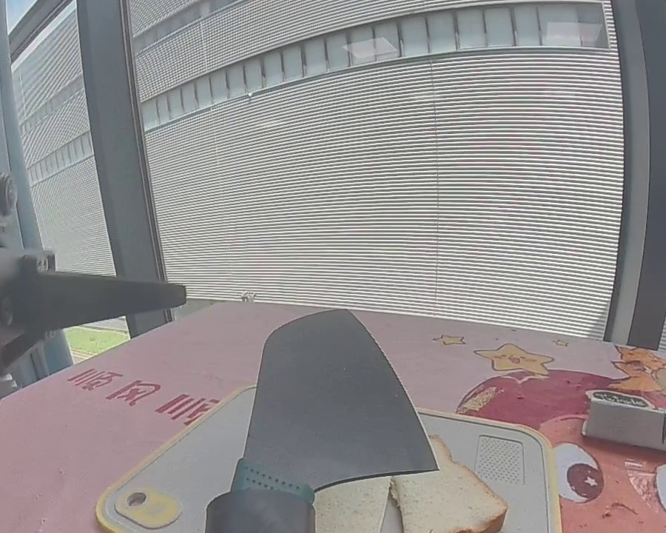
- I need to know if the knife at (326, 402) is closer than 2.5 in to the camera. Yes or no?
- no
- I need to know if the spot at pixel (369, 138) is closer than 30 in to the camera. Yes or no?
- no
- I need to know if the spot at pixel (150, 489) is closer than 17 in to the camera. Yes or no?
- yes
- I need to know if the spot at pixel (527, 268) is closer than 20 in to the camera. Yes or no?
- no
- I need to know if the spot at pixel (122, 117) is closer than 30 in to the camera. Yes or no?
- no
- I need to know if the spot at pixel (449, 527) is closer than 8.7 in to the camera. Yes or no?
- yes
